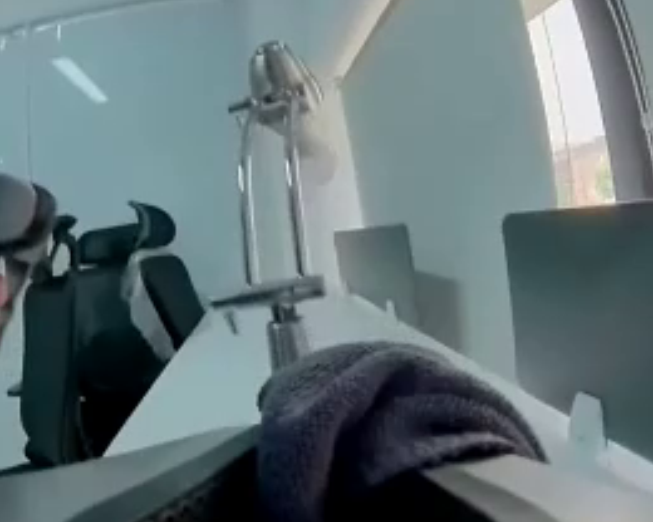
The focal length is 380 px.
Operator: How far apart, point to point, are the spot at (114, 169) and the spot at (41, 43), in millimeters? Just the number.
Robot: 856
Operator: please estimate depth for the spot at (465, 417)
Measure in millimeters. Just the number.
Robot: 89
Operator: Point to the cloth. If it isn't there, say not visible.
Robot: (372, 420)
